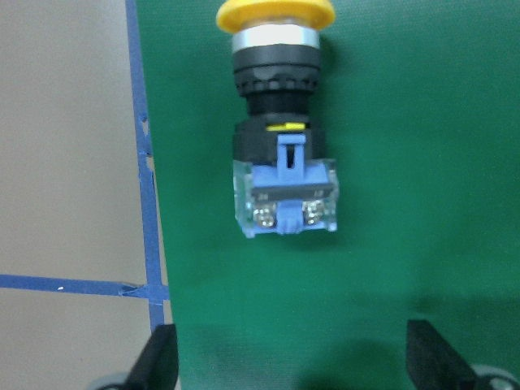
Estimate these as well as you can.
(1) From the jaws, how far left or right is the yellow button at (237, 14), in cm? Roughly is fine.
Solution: 2 cm to the left.
